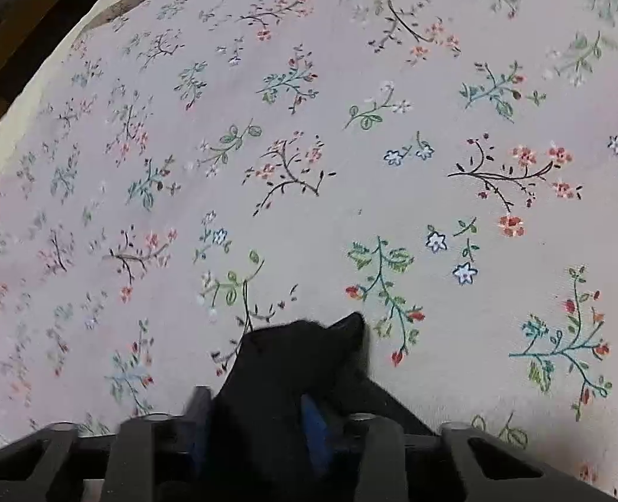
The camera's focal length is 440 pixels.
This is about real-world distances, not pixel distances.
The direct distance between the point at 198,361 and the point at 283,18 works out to 23.3 centimeters.
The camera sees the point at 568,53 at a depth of 17.9 centimeters.
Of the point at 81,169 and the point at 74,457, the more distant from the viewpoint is the point at 81,169.
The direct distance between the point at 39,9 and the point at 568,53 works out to 85.2 centimeters.
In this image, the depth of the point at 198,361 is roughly 20.7 centimeters.
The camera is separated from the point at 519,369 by 15.0 centimeters.
